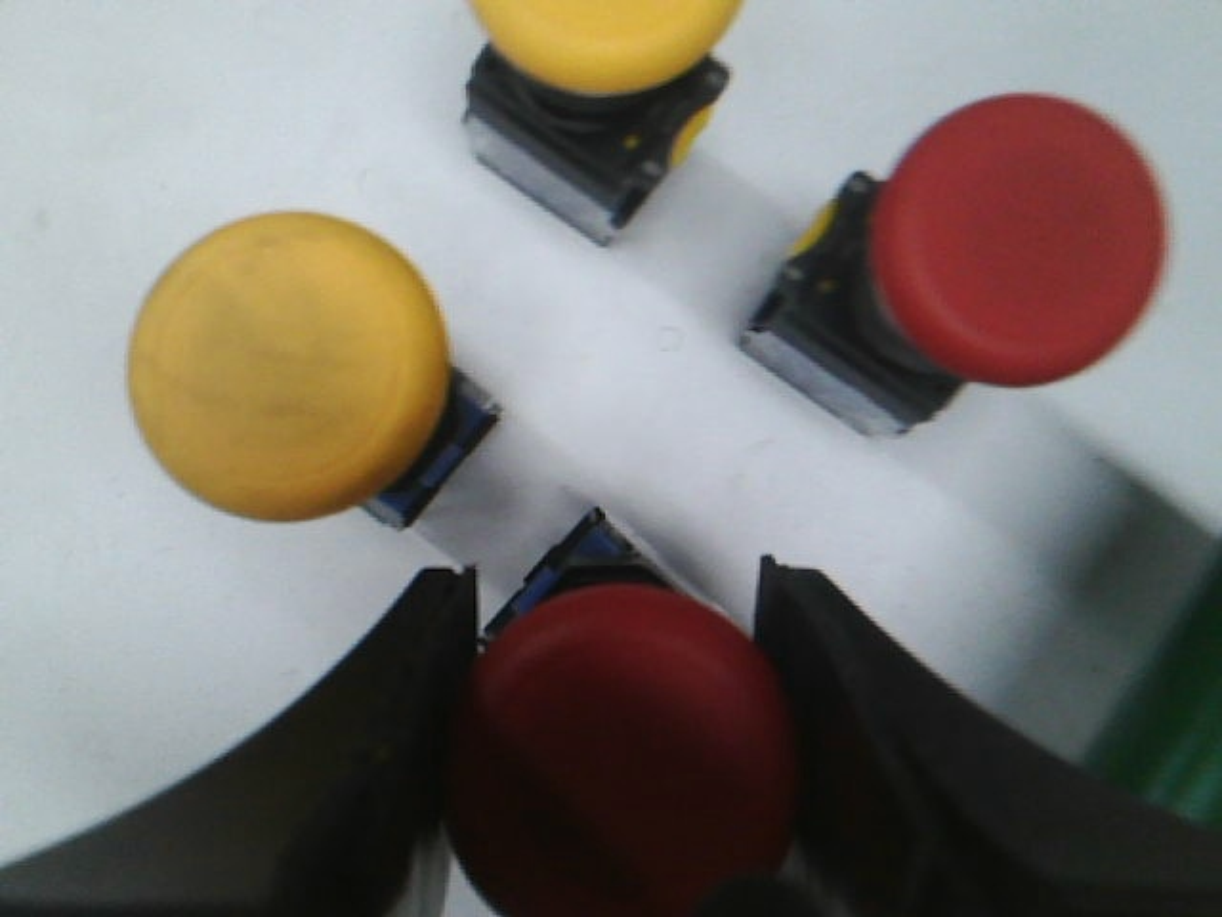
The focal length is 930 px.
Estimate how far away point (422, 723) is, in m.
0.093
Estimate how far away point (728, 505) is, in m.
0.192
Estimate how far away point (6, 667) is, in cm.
17.8
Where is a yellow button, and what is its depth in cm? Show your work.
Position in the image: (291, 362)
Endpoints: (132, 404), (442, 327)
Apparent size = √((442 - 132)² + (404 - 327)²) = 319 px
Physical size ≈ 3.7 cm
Distance from the camera = focal length × physical size / apparent size = 930 × 3.7 / 319 = 10.8 cm
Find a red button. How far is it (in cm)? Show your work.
Position in the image: (1016, 230)
Endpoints: (913, 344), (1121, 136)
Apparent size = √((1121 - 913)² + (344 - 136)²) = 294 px
Physical size ≈ 3.8 cm
Distance from the camera = focal length × physical size / apparent size = 930 × 3.8 / 294 = 12.0 cm
